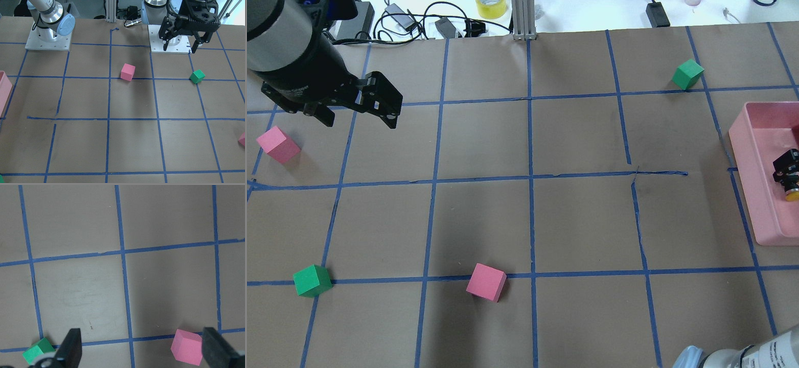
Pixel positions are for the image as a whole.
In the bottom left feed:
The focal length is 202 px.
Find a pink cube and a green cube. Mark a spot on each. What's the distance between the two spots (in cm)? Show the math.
Pink cube: pixel (186, 347), depth ≈ 46.9 cm
Green cube: pixel (37, 350), depth ≈ 49.4 cm
Difference across the image ≈ 36.0 cm
Depth difference = 49.4 − 46.9 = 2.5 cm
Total distance = √(difference across the image² + depth difference²) = √(36.0² + 2.5²) = 36.1 cm
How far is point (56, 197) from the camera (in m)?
0.496
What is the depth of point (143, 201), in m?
0.496
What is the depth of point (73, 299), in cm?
52.5
